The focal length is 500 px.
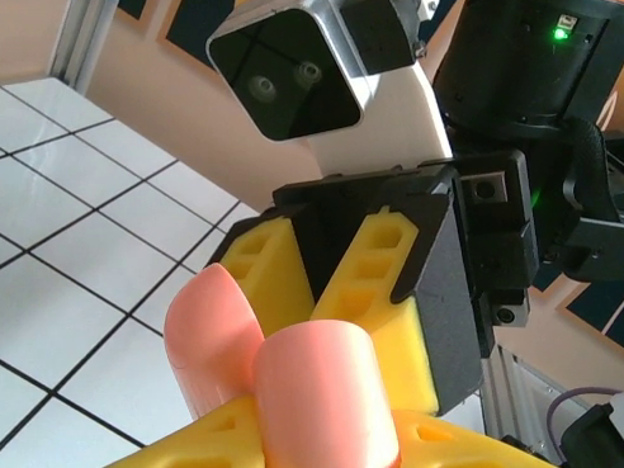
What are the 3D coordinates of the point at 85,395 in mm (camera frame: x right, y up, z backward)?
(-160, -114, -353)

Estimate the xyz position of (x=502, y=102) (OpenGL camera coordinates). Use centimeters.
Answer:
(7.8, 5.4, -20.4)

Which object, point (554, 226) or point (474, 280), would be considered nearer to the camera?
point (474, 280)

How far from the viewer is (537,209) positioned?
0.233 m

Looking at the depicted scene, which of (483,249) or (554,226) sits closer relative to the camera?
(483,249)

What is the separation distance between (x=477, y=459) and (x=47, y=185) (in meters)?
0.528

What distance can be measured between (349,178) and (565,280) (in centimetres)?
65.5

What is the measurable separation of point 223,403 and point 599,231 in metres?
0.195

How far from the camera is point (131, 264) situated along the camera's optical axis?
0.482m

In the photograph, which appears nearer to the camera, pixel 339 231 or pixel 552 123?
pixel 339 231

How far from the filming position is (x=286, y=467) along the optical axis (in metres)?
0.067

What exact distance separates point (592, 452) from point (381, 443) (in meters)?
0.467

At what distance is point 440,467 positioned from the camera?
0.224 feet

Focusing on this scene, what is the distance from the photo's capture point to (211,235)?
593 millimetres

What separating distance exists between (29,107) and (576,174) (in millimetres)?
597

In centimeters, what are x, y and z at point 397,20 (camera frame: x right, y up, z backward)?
(2.4, 5.9, -14.1)

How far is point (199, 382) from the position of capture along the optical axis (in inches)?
3.74

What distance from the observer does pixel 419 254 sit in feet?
0.405

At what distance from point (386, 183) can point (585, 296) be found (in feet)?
2.238

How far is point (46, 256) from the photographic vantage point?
433 millimetres

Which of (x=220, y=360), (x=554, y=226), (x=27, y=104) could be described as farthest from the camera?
(x=27, y=104)

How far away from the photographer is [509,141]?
0.691ft

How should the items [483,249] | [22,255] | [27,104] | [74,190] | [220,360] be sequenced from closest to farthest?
[220,360] → [483,249] → [22,255] → [74,190] → [27,104]
